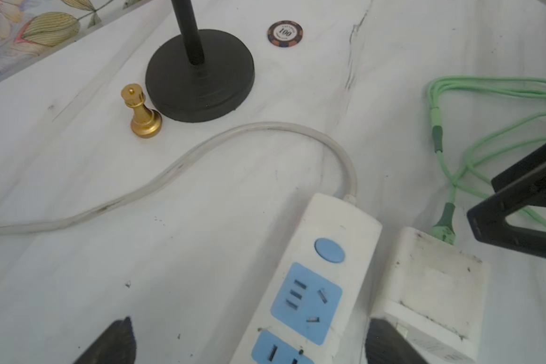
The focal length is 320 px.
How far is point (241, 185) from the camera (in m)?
0.27
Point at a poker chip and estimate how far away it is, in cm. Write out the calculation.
Pixel: (285, 33)
Endpoints: (267, 34), (303, 34)
Apparent size = 303 − 267 = 36 px
Real size ≈ 4.0 cm
Depth = focal length × real size / apparent size = 320 × 4.0 / 36 = 35.6 cm
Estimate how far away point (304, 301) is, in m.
0.19
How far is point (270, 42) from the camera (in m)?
0.35
